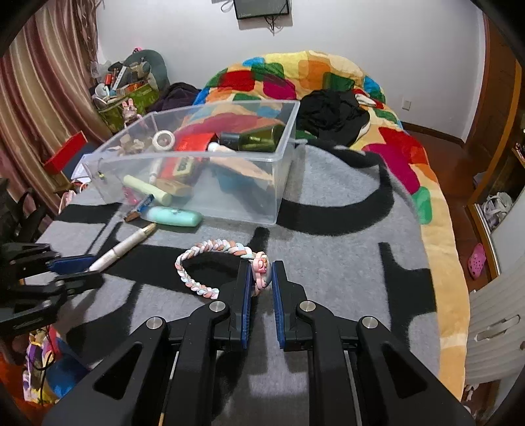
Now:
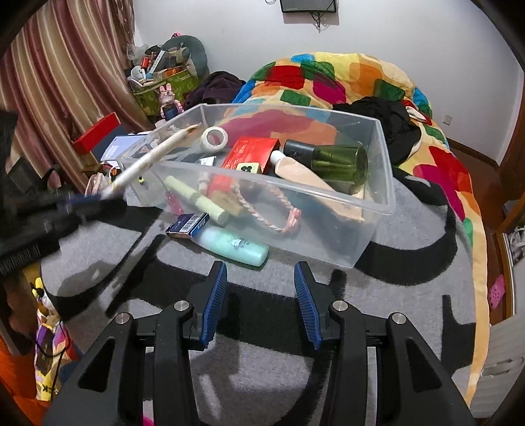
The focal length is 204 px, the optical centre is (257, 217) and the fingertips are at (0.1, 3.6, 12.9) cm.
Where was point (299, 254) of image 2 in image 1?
[226, 219]
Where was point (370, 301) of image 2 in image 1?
[295, 251]
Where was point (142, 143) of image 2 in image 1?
[102, 150]
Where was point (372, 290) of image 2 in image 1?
[296, 242]
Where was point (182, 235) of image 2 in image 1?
[133, 214]
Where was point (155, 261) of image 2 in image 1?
[114, 242]
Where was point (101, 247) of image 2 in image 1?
[73, 242]
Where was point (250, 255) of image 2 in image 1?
[184, 219]
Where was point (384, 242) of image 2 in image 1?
[309, 202]
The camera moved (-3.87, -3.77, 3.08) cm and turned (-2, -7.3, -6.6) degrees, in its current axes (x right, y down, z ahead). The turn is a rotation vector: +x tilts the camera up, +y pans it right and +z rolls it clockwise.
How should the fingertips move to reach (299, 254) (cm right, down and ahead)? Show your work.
Match in image 1: (226, 219)
Lens distortion: small
With the camera's turn undone = (226, 219) rotated by (2, 7.3, 6.6) degrees = (253, 210)
Shift in x = 253 - 299 = -46 px
Pixels from centre = 253 - 257 = -4 px
Depth = (focal length * move right - pixels from centre * move ahead) / shift = (204 * (-3.87) - (-4) * 3.08) / (-46) = (-789.48 - (-12.32)) / (-46) = -777.16 / (-46) = 16.9 cm
Right of the camera = (x - centre x) * depth / focal length = (299 - 257) * 16.9 / 204 = 3.5 cm
Down from the camera = (y - centre y) * depth / focal length = (254 - 217) * 16.9 / 204 = 3.1 cm
Offset = (right, down, depth) - fingertips = (3.5, 3.1, 16.9) - (0.1, 3.6, 12.9) = (3.4, -0.5, 4.0) cm
Would the fingertips close on that exact spot? no
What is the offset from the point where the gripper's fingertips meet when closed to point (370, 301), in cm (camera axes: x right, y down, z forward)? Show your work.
Match in image 1: (295, 251)
Lens distortion: too large to triangulate
Depth by eye ~ 12.9 cm
Right of the camera ~ 8.7 cm
Down from the camera ~ 6.5 cm
Offset = (right, down, depth) - fingertips = (8.7, 6.5, 12.9) - (0.1, 3.6, 12.9) = (8.6, 2.9, 0.0) cm
Would the fingertips close on that exact spot? no
